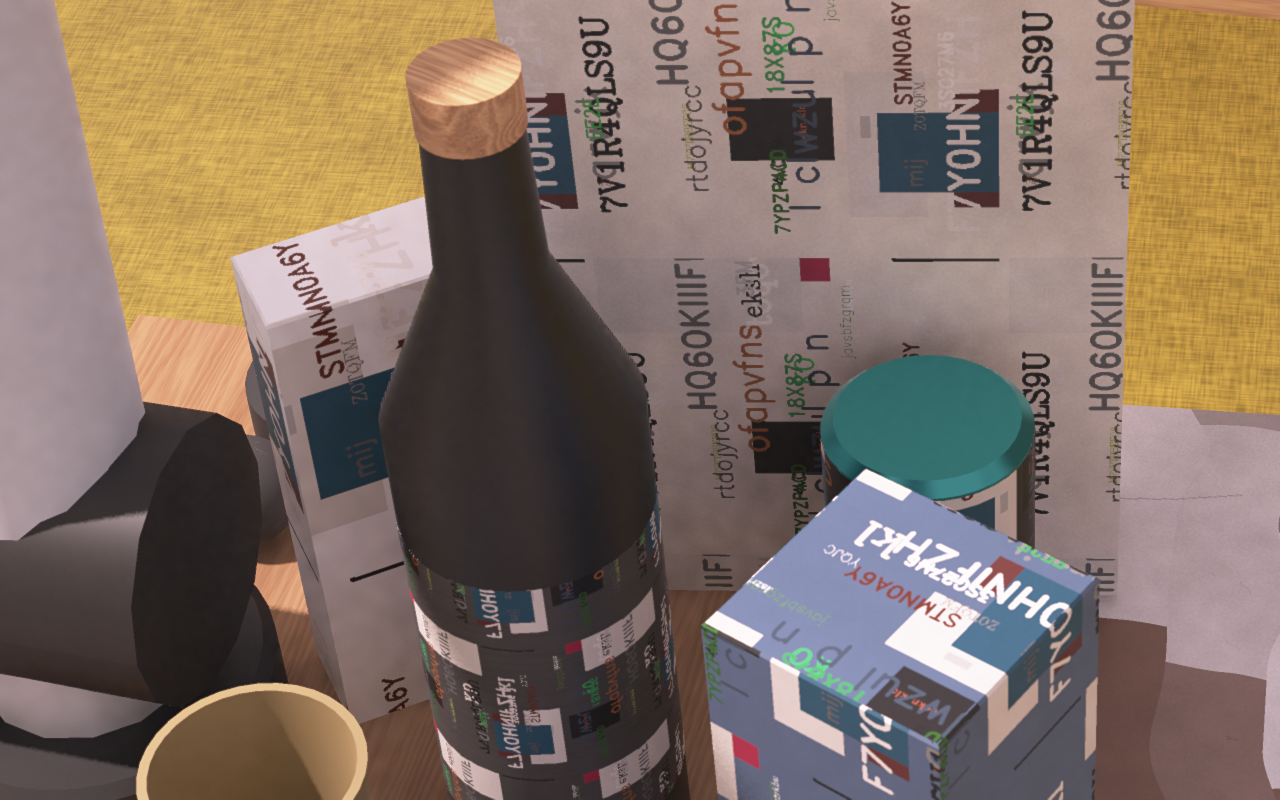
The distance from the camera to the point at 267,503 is 42.1 inches.
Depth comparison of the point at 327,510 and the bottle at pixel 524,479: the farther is the point at 327,510.
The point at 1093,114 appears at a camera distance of 35.7 inches.
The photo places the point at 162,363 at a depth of 46.3 inches.
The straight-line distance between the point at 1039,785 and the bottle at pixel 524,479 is 6.3 inches.
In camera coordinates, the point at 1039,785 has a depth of 30.8 inches.
